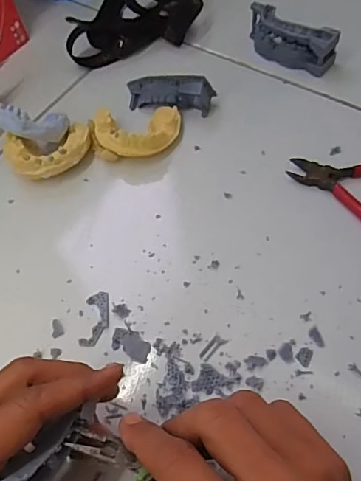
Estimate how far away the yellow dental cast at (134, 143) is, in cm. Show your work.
Edge pixels: (92, 135), (181, 130)
Physical span ≈ 7.6 cm
Apparent span = √((181 - 92)² + (135 - 130)²) = 89 px
Focal length ≈ 470 px
Distance = focal length × physical span / apparent span = 470 × 7.6 / 89 = 40.1 cm
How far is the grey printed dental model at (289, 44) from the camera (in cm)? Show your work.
Edge pixels: (251, 26), (335, 57)
Physical span ≈ 8.5 cm
Apparent span = √((335 - 251)² + (57 - 26)²) = 90 px
Distance = focal length × physical span / apparent span = 470 × 8.5 / 90 = 44.4 cm
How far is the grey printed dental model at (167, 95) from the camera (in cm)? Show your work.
Edge pixels: (126, 85), (216, 94)
Physical span ≈ 8.1 cm
Apparent span = √((216 - 126)² + (94 - 85)²) = 90 px
Distance = focal length × physical span / apparent span = 470 × 8.1 / 90 = 42.3 cm
